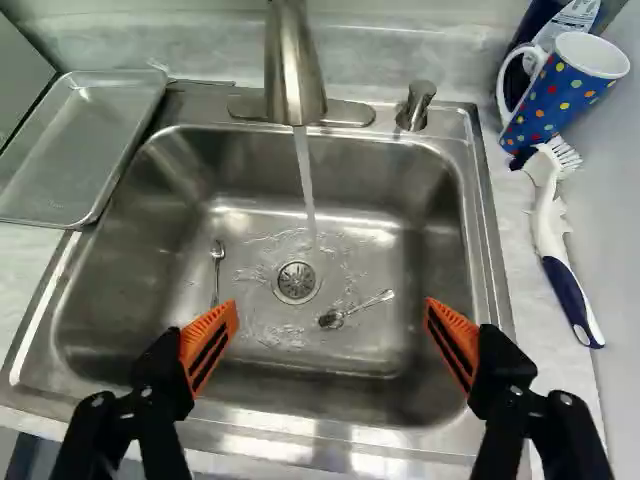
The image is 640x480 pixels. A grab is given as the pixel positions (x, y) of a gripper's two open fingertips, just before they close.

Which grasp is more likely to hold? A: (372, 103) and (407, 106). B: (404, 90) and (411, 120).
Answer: B

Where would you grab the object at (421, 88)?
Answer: [[398, 101], [435, 111]]

